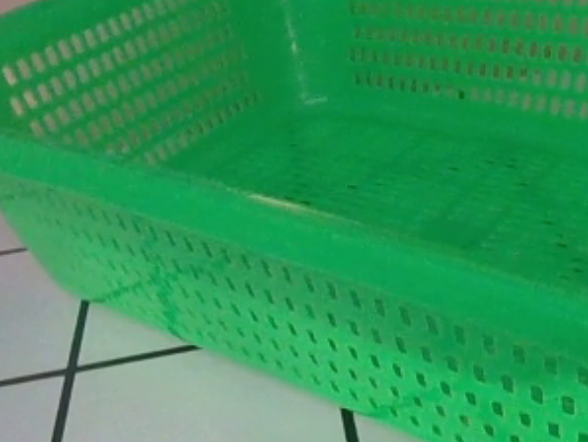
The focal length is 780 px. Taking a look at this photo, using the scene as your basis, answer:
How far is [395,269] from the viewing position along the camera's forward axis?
0.506 feet

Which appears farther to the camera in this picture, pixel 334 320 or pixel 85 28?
pixel 85 28

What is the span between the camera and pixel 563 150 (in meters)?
0.36

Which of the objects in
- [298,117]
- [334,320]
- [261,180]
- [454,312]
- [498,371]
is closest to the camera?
[454,312]

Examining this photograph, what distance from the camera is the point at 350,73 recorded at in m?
0.44

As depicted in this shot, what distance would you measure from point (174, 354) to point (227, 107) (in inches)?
6.70

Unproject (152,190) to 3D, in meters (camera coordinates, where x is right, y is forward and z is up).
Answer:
(-0.034, 0.196, 0.007)

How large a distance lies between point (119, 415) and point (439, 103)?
232mm

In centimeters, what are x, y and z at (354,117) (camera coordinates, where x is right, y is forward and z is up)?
(3.3, 43.2, 5.5)

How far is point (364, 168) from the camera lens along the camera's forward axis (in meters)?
0.38

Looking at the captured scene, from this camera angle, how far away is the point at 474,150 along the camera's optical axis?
377 mm

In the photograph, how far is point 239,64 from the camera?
1.406 ft

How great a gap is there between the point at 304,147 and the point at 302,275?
0.22 meters

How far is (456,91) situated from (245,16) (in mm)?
118

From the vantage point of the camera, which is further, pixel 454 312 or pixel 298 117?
pixel 298 117

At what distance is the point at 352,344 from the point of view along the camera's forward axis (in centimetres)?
20.7

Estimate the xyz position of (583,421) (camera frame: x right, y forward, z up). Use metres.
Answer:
(0.065, 0.166, -0.044)

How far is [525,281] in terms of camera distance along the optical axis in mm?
136

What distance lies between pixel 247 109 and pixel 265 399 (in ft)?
0.68

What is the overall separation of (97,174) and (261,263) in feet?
0.16

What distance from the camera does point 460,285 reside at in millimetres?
145

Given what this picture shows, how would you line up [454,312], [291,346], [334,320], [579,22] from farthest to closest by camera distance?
1. [579,22]
2. [291,346]
3. [334,320]
4. [454,312]

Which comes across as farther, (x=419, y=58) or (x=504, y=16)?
(x=419, y=58)
